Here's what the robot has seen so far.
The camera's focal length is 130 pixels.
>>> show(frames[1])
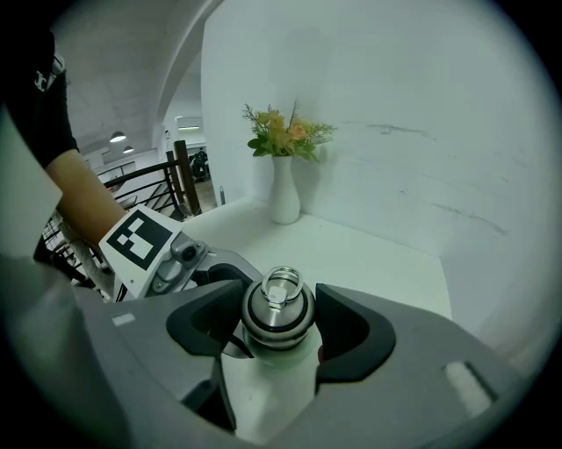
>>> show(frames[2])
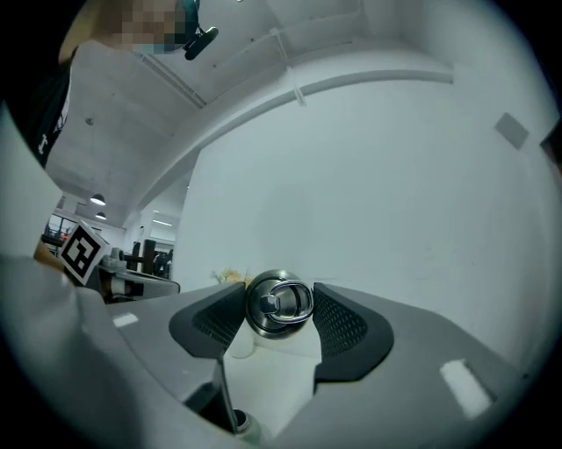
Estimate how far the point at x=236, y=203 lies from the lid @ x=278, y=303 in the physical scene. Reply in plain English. Somewhere around 63.3 cm.
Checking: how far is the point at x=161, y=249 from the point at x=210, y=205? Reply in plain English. Looks like 481.8 cm.
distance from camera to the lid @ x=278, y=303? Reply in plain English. It's roughly 7.7 cm from the lens.
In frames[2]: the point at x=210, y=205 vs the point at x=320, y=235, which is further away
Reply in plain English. It's the point at x=210, y=205.
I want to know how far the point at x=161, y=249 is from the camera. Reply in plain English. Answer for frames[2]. I'd say 358.6 cm.
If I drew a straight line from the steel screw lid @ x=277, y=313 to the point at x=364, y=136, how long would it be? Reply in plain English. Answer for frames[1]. ~38.3 cm
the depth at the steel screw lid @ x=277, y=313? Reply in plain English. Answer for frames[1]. The depth is 7.3 cm.
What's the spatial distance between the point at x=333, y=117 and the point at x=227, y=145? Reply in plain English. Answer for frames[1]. approx 55.1 cm
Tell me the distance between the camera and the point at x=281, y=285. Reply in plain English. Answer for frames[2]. 8.7 cm.
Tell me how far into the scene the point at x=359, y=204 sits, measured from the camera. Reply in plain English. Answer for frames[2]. I'd say 40.4 cm.
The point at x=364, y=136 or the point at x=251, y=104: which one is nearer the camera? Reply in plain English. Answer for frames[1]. The point at x=364, y=136 is in front.
